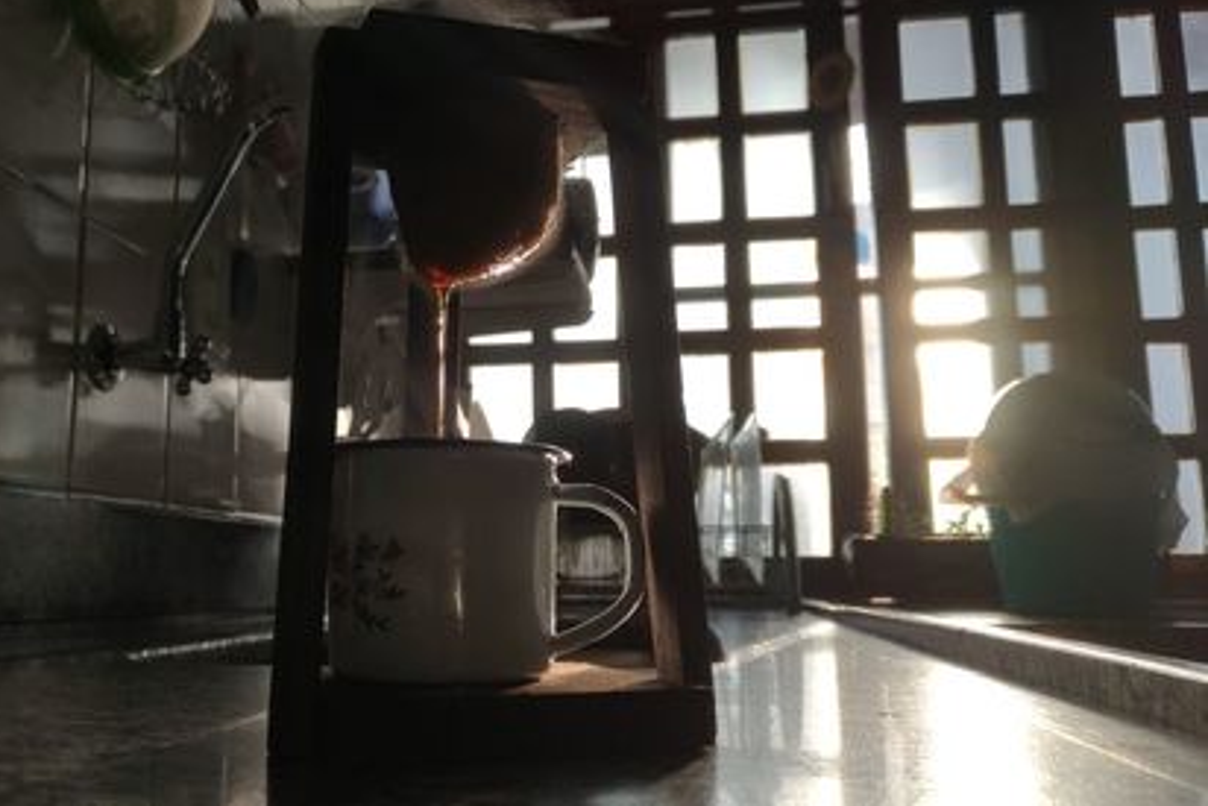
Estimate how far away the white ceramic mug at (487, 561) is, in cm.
40.4
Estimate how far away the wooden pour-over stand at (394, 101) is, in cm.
39.9
